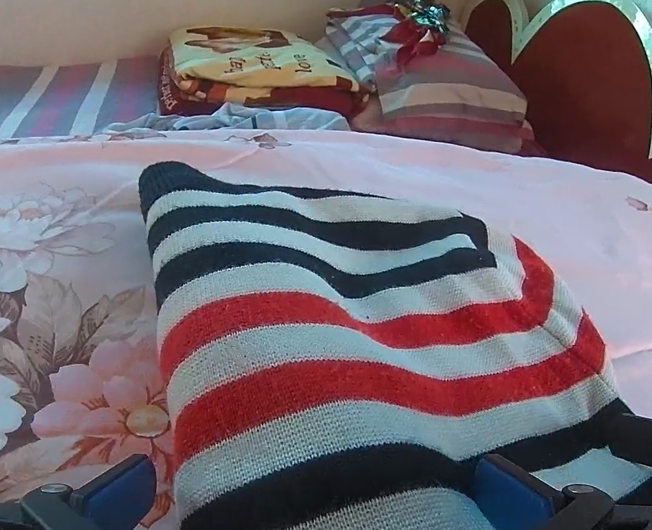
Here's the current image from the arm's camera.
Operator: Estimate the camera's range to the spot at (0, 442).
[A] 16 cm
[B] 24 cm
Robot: A
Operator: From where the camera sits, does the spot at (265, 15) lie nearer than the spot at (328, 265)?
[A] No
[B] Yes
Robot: A
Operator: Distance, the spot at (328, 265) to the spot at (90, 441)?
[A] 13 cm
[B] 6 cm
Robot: A
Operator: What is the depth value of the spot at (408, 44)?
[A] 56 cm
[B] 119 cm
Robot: B
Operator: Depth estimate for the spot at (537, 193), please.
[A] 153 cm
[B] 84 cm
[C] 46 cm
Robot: C
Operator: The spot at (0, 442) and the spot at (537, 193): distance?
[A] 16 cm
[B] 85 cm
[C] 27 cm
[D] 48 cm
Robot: D
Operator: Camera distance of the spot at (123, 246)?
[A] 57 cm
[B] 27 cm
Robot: B
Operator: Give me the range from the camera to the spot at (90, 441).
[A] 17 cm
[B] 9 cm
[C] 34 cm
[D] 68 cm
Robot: A
